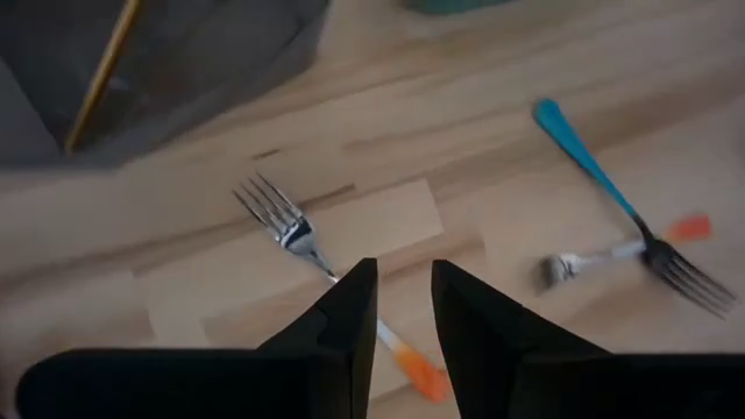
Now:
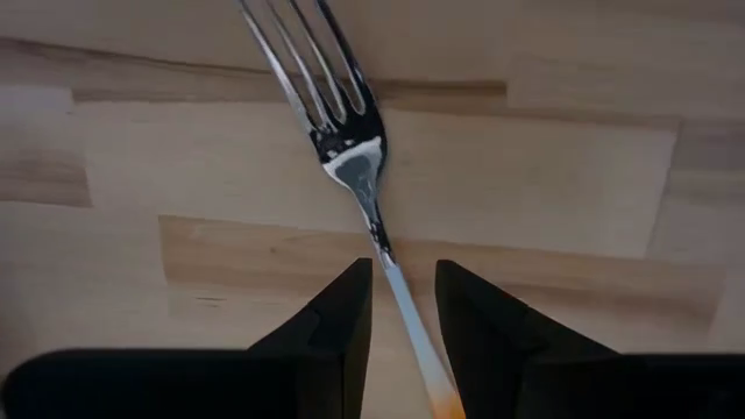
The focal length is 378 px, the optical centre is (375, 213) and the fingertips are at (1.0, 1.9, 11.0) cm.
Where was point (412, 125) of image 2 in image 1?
[322, 217]
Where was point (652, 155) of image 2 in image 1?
[424, 196]
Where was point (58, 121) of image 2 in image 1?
[127, 292]
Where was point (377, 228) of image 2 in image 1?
[328, 272]
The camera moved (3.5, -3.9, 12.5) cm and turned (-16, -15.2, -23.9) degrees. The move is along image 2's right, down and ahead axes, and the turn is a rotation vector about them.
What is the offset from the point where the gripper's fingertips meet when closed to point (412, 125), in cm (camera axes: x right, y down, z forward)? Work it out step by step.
Same point in image 1: (322, 217)
Lens distortion: small
With the camera's turn undone = (322, 217) rotated by (16, 15.2, 23.9) degrees = (446, 110)
Disparity in x = 446 - 412 = 34 px
Pixels from centre = 446 - 375 = 71 px
Depth = (focal length * move right - pixels from centre * move ahead) / disparity = (378 * 3.5 - 71 * 12.5) / 34 = (1323 - 887.5) / 34 = 435.5 / 34 = 12.8 cm
Right of the camera = (x - centre x) * depth / focal length = (412 - 375) * 12.8 / 378 = 1.3 cm
Down from the camera = (y - centre y) * depth / focal length = (125 - 213) * 12.8 / 378 = -3.0 cm
Offset = (right, down, depth) - fingertips = (1.3, -3.0, 12.8) - (1.0, 1.9, 11.0) = (0.3, -4.9, 1.8) cm
If I closed now, would that point be between the fingertips? no
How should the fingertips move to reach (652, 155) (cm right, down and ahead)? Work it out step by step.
Same point in image 1: (424, 196)
Lens distortion: small
With the camera's turn undone = (424, 196) rotated by (16, 15.2, 23.9) degrees = (562, 130)
Disparity in x = 562 - 652 = -90 px
Pixels from centre = 562 - 375 = 187 px
Depth = (focal length * move right - pixels from centre * move ahead) / disparity = (378 * 3.5 - 187 * 12.5) / (-90) = (1323 - 2337.5) / (-90) = -1014.5 / (-90) = 11.3 cm
Right of the camera = (x - centre x) * depth / focal length = (652 - 375) * 11.3 / 378 = 8.3 cm
Down from the camera = (y - centre y) * depth / focal length = (155 - 213) * 11.3 / 378 = -1.7 cm
Offset = (right, down, depth) - fingertips = (8.3, -1.7, 11.3) - (1.0, 1.9, 11.0) = (7.3, -3.6, 0.3) cm
If I closed now, would that point be between the fingertips? no
